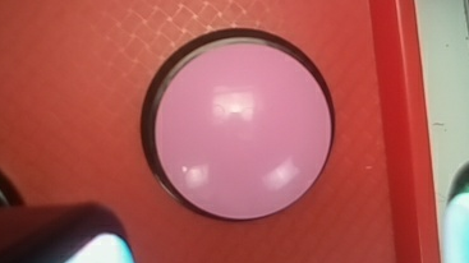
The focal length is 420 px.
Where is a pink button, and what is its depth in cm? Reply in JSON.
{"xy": [242, 130], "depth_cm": 17.2}
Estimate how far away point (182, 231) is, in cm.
20.2
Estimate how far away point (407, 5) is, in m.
0.213
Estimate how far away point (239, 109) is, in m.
0.172
